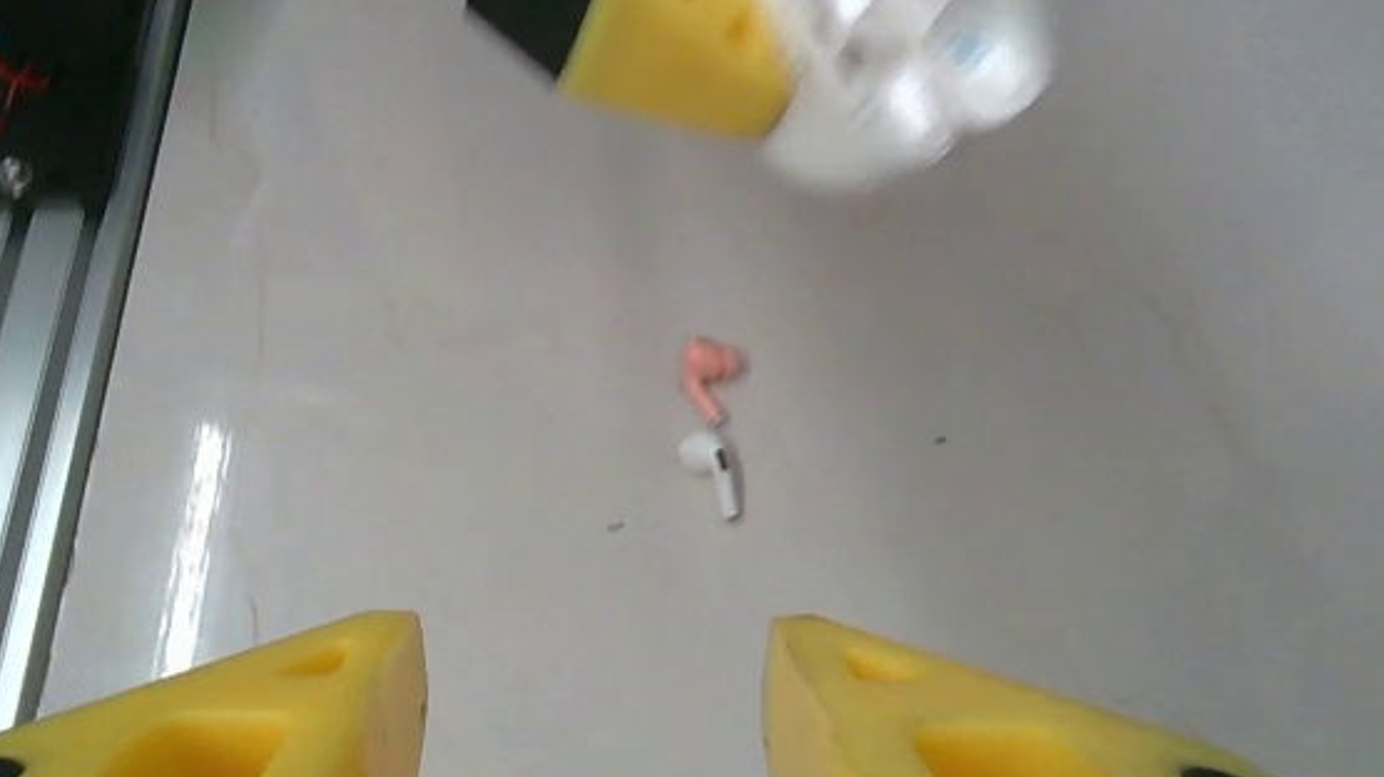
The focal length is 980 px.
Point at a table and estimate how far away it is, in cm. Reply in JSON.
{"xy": [1039, 461], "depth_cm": 35.3}
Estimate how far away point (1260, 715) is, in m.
0.31
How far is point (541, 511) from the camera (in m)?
0.34
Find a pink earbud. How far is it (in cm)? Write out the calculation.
Pixel: (710, 372)
Opposite edges: (693, 404), (720, 342)
Apparent size = √((720 − 693)² + (404 − 342)²) = 68 px
Actual size ≈ 2.5 cm
Depth = focal length × actual size ÷ apparent size = 980 × 2.5 ÷ 68 = 36.0 cm
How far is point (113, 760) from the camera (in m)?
0.06
